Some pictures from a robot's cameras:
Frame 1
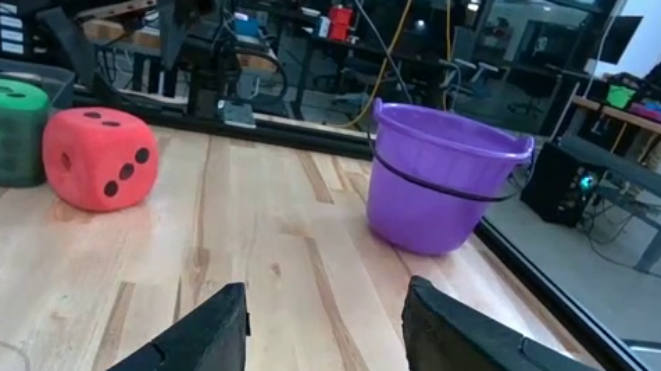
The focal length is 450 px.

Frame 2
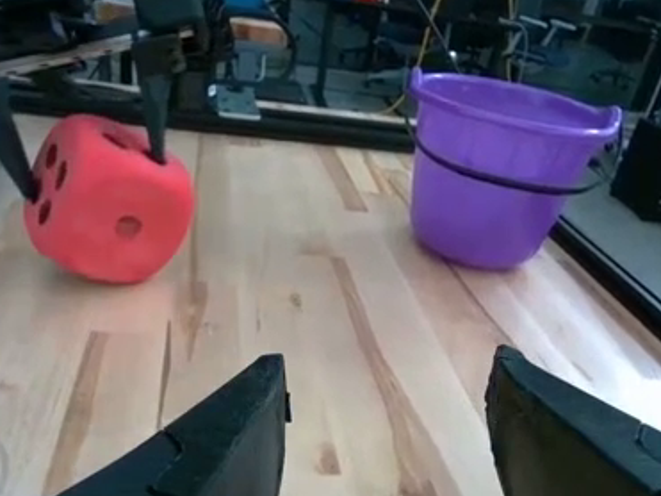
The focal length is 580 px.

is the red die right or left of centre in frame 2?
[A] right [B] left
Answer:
[B] left
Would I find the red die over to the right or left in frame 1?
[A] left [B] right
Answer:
[A] left
